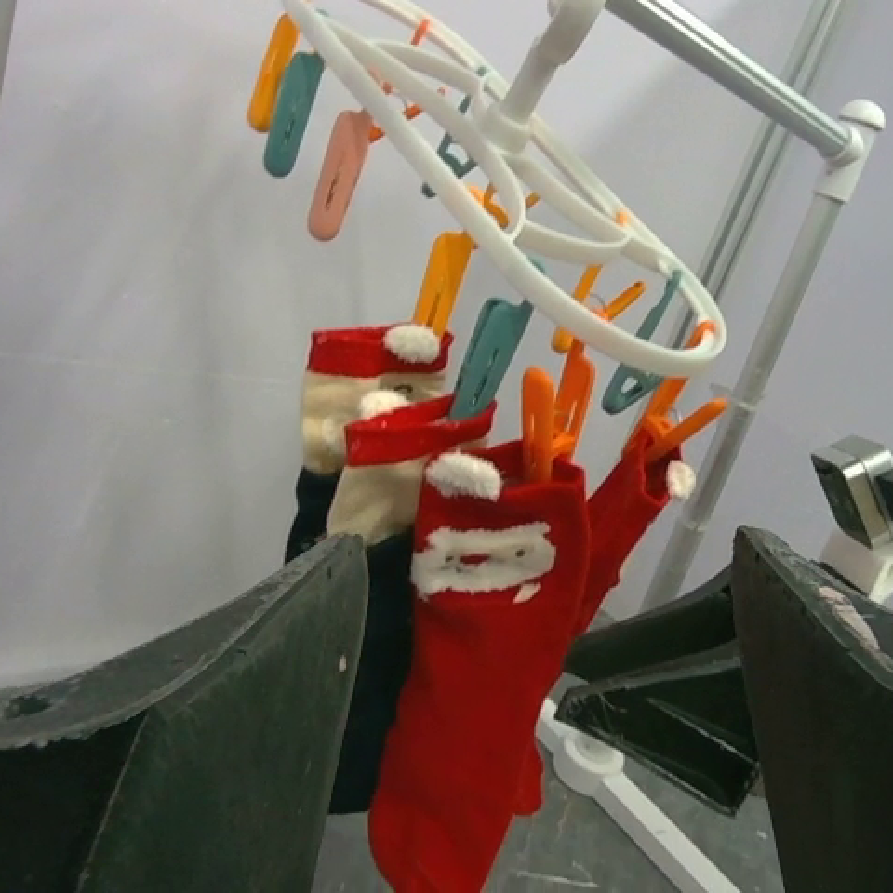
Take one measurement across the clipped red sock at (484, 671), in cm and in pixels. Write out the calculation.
Physical span: about 6.0 cm
Opposite edges: (414, 660), (554, 682)
Span in the image = sqrt((554 - 414)^2 + (682 - 660)^2) = 142 px
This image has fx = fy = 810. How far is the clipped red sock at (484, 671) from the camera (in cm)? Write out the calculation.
Distance = focal length * physical span / span in the image = 810 * 6.0 / 142 = 34.2 cm
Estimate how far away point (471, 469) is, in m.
0.307
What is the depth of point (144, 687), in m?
0.079
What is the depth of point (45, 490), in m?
0.554
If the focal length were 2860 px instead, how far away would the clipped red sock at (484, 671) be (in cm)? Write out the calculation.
Distance = focal length * physical span / span in the image = 2860 * 6.0 / 142 = 120.8 cm
